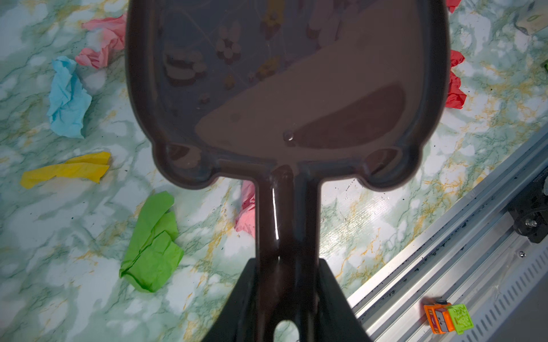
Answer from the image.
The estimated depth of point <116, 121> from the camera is 24.7 cm.
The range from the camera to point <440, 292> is 28.9 cm.
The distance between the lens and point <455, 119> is 33.1 cm.
